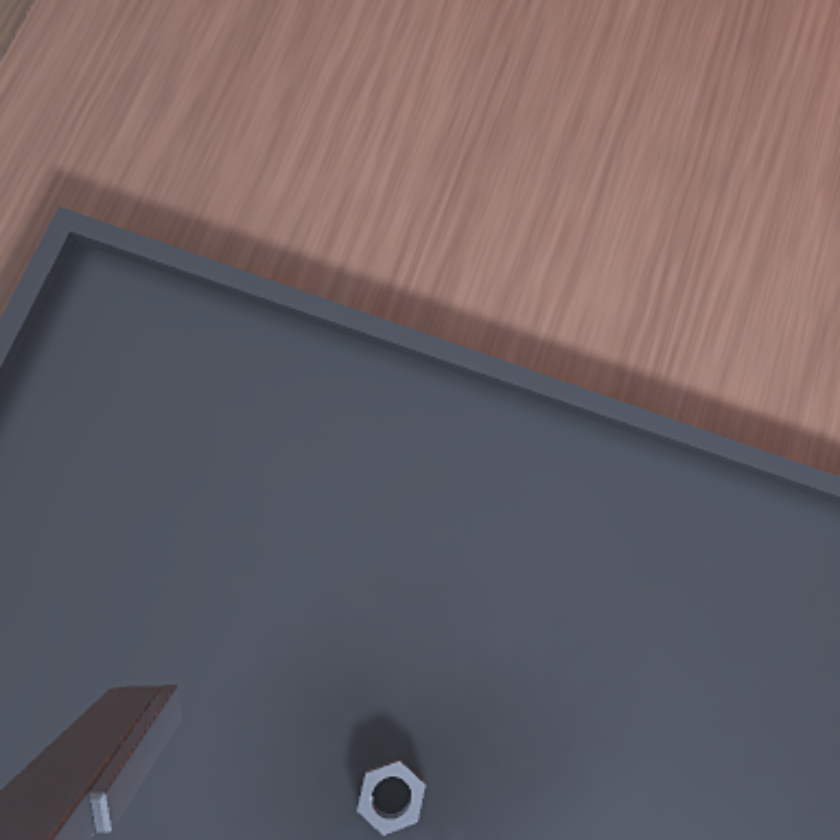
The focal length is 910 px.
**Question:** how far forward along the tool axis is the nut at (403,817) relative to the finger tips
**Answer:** It's 9.7 cm.

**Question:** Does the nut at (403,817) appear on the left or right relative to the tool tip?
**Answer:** Left, as far as I can tell.

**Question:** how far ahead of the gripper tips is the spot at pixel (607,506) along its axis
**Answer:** 15.5 cm from the fingertips.

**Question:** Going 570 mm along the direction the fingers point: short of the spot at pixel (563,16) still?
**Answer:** No.

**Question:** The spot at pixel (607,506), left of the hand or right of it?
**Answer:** It's right for the spot at pixel (607,506).

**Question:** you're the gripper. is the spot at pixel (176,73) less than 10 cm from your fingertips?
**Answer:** No.

